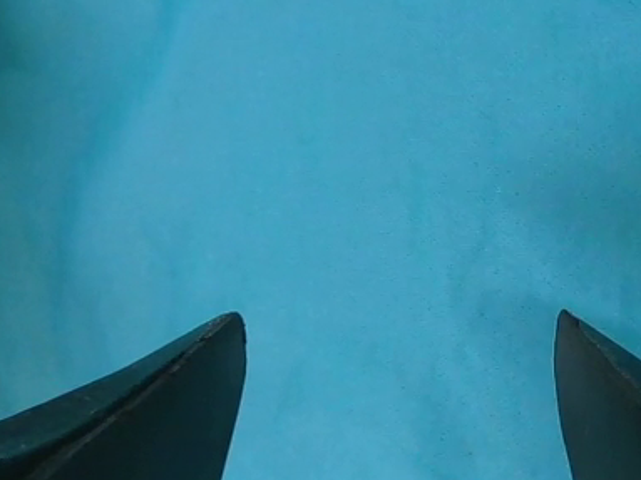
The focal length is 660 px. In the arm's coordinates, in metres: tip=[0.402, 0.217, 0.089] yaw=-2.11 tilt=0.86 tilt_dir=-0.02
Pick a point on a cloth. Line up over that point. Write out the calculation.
Cloth: pixel (394, 104)
Where the gripper would land: (520, 274)
Error right in the image: about -0.045 m
Error up in the image: about 0.054 m
Image right, in the arm's axes = (cos(yaw), sin(yaw)) = (cos(-2.11), sin(-2.11)) = (-0.513, -0.858)
Image up, in the arm's axes = (-sin(yaw), cos(yaw)) = (0.858, -0.513)
Move = error right * image right + error up * image up = -0.045 * (-0.513, -0.858) + 0.054 * (0.858, -0.513) = (0.069, 0.011) m
Goal = tip + move = (0.402, 0.217) + (0.069, 0.011) = (0.471, 0.228) m
Length of the move = sqrt(0.069^2 + 0.011^2) = 0.070 m
Lined up already (within 0.02 m)? 0.070 >= 0.02, so no
